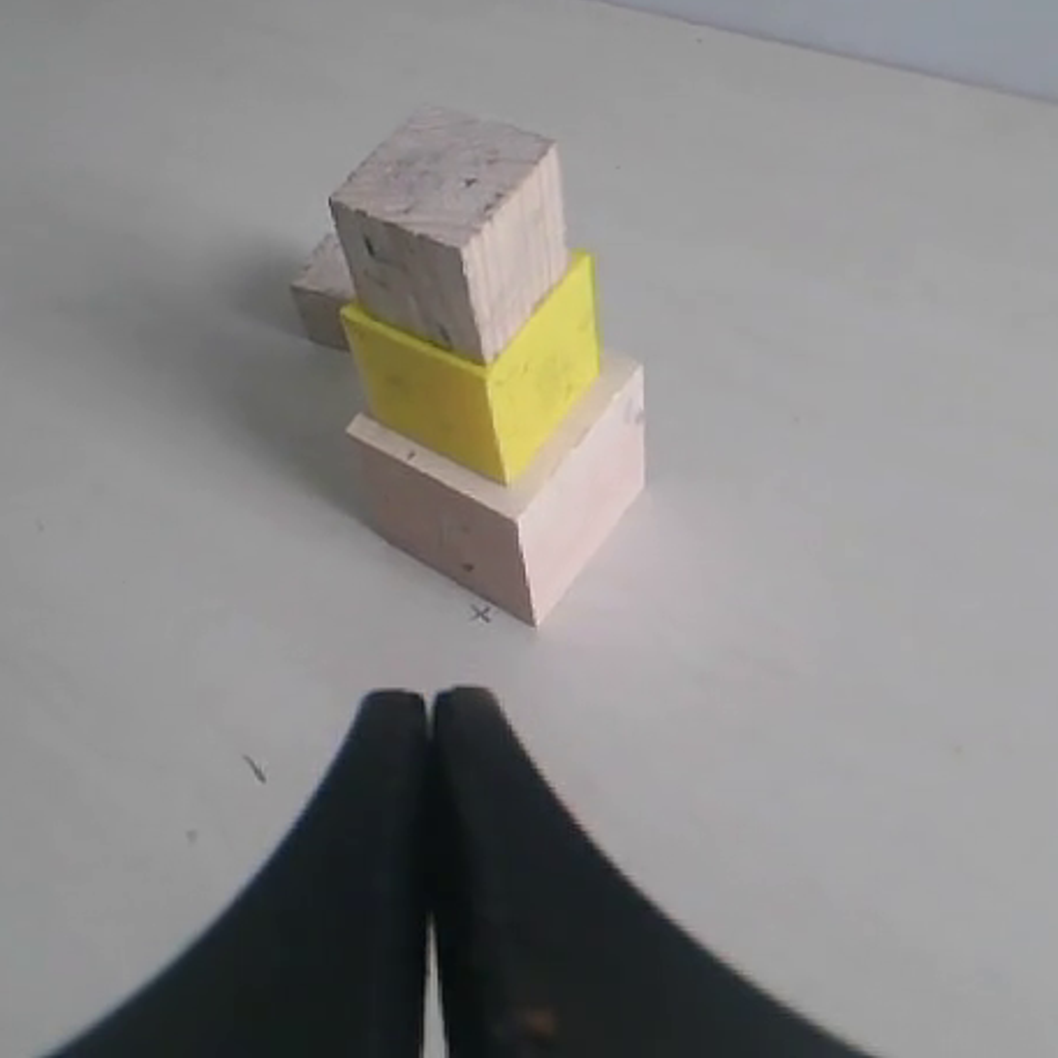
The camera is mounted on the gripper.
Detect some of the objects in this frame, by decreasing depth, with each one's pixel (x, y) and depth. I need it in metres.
wooden block: [322, 288]; 0.529 m
wooden block: [522, 545]; 0.404 m
yellow block: [491, 420]; 0.369 m
wooden block: [452, 230]; 0.316 m

